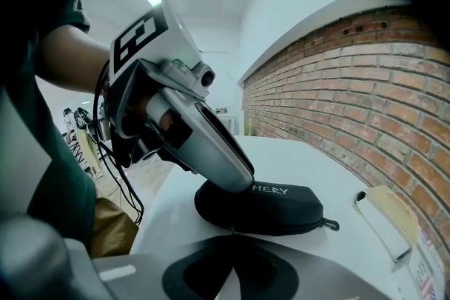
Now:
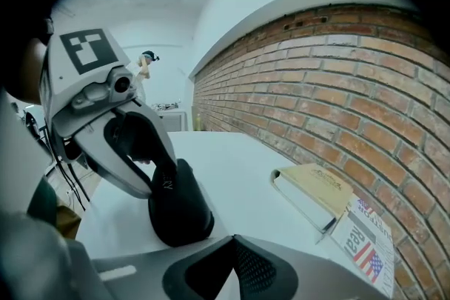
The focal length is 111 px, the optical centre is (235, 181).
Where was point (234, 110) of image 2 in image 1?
[293, 116]
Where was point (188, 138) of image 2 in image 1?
[252, 143]
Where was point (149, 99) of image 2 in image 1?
hidden
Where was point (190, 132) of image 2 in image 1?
[252, 137]
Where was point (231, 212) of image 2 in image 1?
[327, 236]
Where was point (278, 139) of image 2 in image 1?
[346, 153]
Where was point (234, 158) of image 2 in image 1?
[309, 171]
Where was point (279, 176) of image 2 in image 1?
[363, 199]
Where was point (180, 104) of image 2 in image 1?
[230, 108]
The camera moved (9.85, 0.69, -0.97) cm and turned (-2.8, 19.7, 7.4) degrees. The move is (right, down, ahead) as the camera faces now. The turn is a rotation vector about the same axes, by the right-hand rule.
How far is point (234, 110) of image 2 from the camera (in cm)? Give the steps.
Same point in image 1: (293, 116)
Lens distortion: too large to triangulate
Depth ≈ 72.2 cm
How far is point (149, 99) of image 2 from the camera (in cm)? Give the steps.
Same point in image 1: hidden, so can't triangulate
Depth ≈ 160.5 cm
